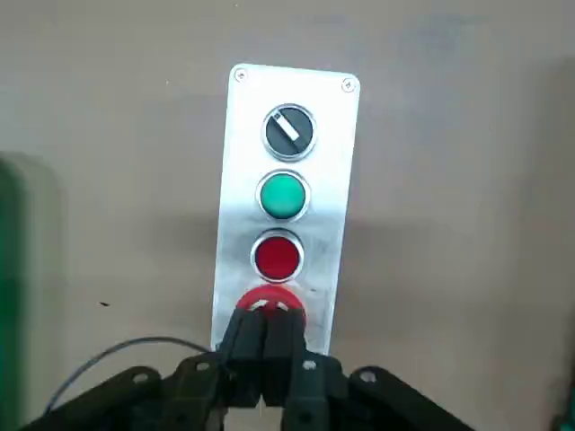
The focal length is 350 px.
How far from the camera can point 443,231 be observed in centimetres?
26.0

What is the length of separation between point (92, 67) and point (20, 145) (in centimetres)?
8.2

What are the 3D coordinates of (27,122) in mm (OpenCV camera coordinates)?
(-197, -72, 258)

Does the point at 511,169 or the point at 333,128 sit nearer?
the point at 333,128

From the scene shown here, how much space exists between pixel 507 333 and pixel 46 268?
14.46 inches

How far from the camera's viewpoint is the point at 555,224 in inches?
10.13

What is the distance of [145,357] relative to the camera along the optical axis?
0.28 meters

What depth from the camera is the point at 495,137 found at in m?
0.25

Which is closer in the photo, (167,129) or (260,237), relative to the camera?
(260,237)

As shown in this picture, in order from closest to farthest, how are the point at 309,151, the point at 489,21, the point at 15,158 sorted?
the point at 309,151, the point at 489,21, the point at 15,158

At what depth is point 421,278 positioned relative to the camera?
0.27 metres

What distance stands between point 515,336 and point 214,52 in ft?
1.03

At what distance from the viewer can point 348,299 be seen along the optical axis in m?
0.27

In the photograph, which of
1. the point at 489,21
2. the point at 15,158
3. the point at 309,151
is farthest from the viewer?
the point at 15,158

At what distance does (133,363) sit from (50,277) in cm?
9.5

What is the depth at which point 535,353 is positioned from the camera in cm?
27.1

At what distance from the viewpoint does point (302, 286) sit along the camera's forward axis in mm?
197

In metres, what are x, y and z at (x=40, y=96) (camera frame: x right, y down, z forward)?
(-0.185, -0.091, 0.255)

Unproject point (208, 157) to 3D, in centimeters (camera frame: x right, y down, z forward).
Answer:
(-6.0, -4.6, 25.7)

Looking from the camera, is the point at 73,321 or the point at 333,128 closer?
the point at 333,128

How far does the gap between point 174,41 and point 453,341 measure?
30.9 cm

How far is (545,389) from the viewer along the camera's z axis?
0.28 m

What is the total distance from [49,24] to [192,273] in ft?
0.68
